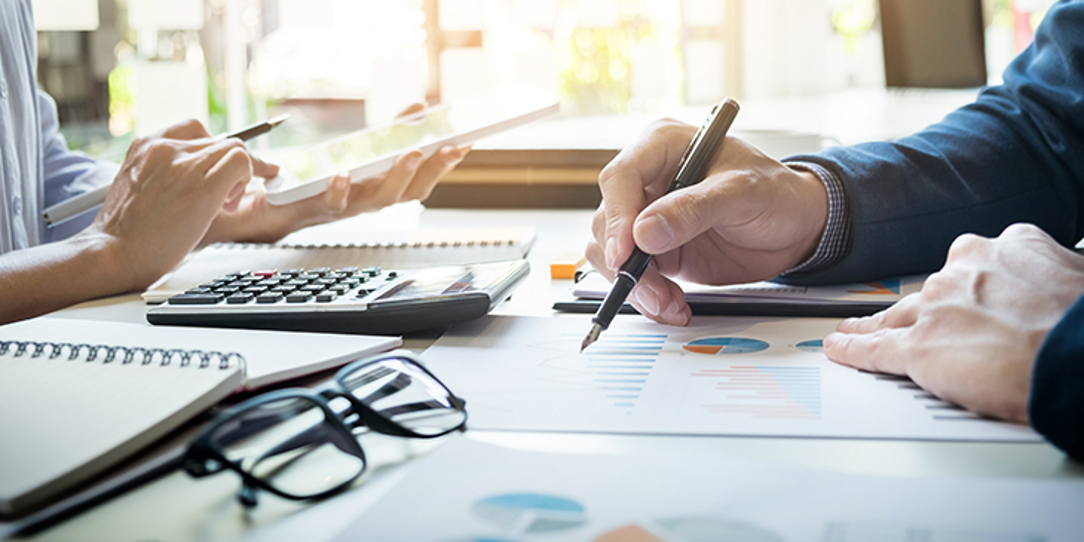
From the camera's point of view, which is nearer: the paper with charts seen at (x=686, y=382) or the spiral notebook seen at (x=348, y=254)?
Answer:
paper with charts
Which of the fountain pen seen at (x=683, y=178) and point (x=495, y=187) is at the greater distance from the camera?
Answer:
point (x=495, y=187)
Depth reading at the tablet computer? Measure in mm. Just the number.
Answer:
876
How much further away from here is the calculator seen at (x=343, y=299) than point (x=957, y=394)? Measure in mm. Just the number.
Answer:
108
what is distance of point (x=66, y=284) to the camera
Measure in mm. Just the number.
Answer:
690
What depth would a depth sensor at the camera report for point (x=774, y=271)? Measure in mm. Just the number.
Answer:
694
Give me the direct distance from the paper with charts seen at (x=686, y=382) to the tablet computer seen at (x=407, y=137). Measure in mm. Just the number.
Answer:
386
